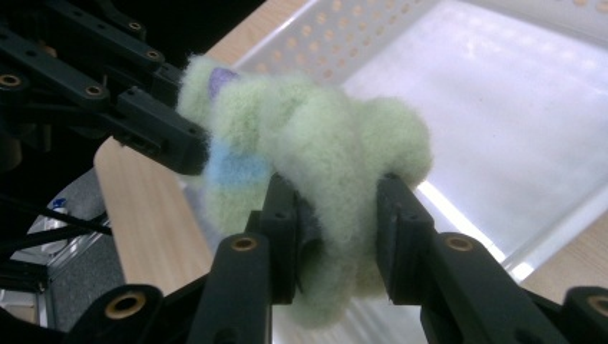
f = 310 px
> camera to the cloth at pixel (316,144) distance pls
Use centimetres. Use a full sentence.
Looking through the camera, the cloth at pixel (316,144) is about 8 centimetres away.
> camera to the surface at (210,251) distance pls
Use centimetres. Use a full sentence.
Looking through the camera, the surface at (210,251) is about 27 centimetres away.
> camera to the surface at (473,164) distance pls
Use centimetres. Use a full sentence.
Looking through the camera, the surface at (473,164) is about 21 centimetres away.
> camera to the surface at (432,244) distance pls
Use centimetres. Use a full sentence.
Looking through the camera, the surface at (432,244) is about 7 centimetres away.
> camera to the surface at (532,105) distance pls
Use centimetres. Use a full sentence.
Looking through the camera, the surface at (532,105) is about 21 centimetres away.
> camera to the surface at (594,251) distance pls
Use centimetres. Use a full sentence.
Looking through the camera, the surface at (594,251) is about 17 centimetres away.
